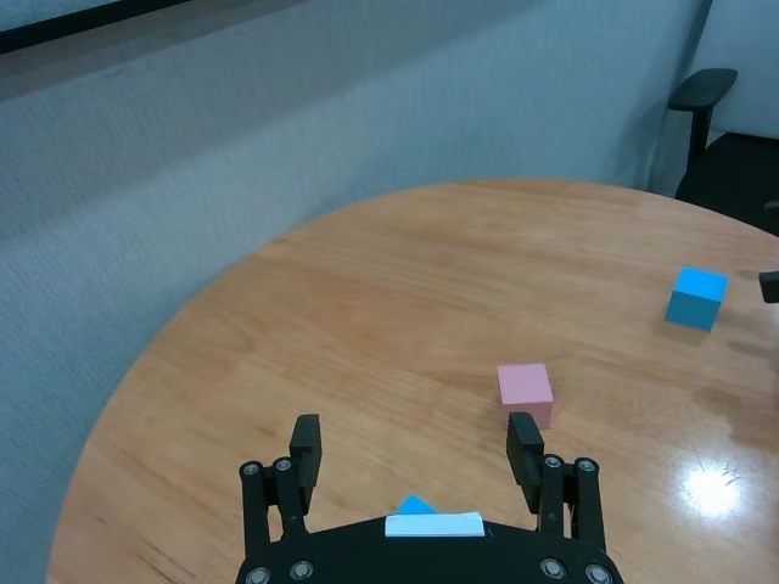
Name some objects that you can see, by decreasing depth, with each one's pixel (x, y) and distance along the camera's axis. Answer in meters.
- black office chair: [737, 175], 1.050 m
- blue cube: [695, 302], 0.334 m
- pink cube: [526, 388], 0.296 m
- blue triangular block: [414, 504], 0.253 m

